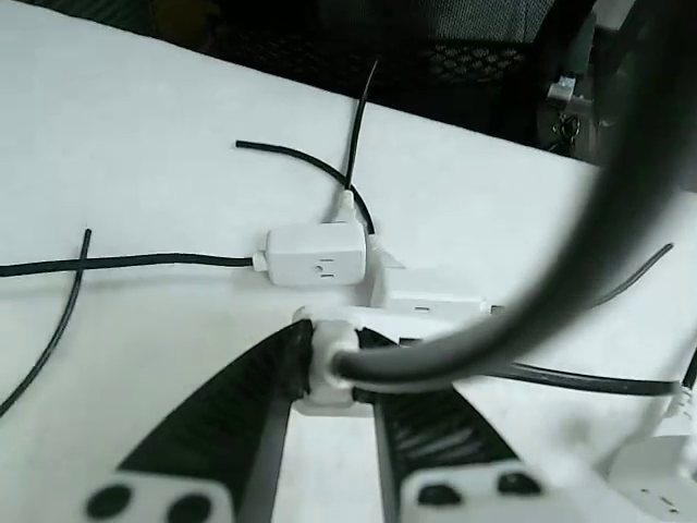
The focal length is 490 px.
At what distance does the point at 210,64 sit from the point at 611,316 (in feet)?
1.057

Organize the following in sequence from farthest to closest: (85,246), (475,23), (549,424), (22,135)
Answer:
(475,23) > (22,135) > (85,246) > (549,424)

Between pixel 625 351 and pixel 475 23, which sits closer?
pixel 625 351

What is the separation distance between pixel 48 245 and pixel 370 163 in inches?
7.75

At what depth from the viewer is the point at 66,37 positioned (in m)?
0.385

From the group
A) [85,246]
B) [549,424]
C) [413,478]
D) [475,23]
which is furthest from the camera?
[475,23]

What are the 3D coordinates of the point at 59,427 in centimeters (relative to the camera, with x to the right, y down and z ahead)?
(-12.5, 7.6, 21.8)

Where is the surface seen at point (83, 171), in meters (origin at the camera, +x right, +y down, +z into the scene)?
(-0.161, -0.052, 0.307)

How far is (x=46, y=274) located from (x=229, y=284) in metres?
0.097

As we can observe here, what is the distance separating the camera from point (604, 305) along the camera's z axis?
277 mm

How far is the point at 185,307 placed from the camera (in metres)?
0.257

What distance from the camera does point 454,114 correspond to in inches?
22.43

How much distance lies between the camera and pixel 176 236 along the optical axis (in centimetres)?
28.3

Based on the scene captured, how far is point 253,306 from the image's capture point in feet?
0.852

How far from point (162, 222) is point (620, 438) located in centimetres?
26.3

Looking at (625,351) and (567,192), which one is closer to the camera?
(625,351)

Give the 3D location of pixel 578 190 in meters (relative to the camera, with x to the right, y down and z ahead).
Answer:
(0.156, -0.043, 0.329)

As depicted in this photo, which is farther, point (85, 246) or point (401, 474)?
point (85, 246)

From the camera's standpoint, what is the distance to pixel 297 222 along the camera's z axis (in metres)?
0.294

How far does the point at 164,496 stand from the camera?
0.074 metres

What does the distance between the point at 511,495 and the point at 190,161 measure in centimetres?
28.8

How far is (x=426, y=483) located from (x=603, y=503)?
0.183 meters

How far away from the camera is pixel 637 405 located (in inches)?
9.59
